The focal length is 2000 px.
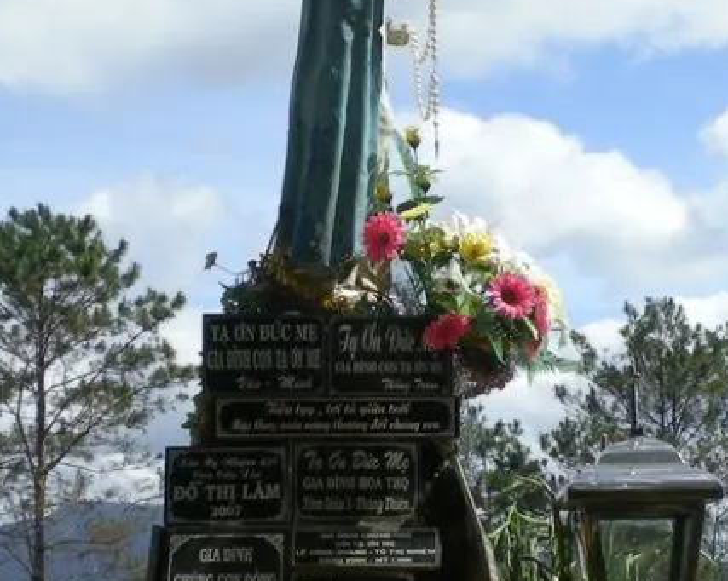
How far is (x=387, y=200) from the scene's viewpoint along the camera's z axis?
8.86m

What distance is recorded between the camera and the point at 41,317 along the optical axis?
28.2 metres

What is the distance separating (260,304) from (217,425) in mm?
747

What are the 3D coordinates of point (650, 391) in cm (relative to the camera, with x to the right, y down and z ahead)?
(370, 129, 2569)

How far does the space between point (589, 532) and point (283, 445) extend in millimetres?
2606

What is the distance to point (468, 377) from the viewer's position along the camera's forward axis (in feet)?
27.1

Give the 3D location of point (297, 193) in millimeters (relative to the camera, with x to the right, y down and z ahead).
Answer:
(-285, -416, 8671)

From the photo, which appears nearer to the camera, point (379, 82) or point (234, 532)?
point (234, 532)

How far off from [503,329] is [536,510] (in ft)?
4.71

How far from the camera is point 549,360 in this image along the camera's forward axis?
8.33 meters

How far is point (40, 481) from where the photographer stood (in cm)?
2835

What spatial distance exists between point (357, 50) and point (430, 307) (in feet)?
4.81

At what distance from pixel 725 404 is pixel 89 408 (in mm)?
8987

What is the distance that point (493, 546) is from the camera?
7.56m

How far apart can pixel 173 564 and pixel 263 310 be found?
1.25 metres

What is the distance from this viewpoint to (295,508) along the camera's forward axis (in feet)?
25.2

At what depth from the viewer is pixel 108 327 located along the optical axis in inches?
1115

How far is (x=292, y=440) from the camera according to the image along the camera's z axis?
25.6ft

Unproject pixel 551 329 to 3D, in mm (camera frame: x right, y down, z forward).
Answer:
(776, 162, 8260)
